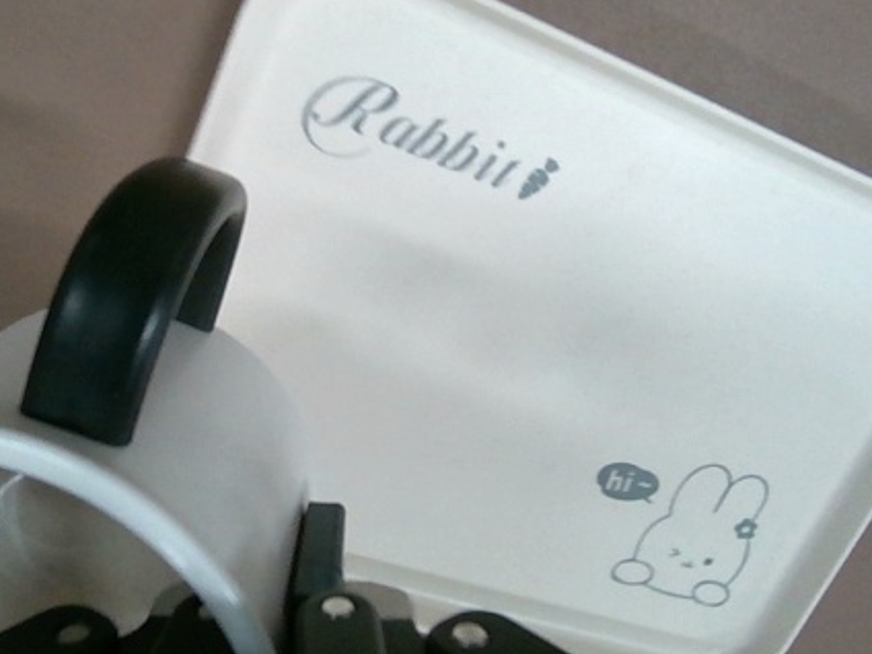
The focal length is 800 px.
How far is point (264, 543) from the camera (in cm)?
12.1
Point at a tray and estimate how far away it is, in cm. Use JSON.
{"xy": [620, 354], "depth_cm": 29.4}
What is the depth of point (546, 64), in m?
0.257
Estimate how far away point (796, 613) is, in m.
0.341
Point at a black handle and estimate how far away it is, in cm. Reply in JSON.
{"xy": [149, 266], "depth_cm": 10.7}
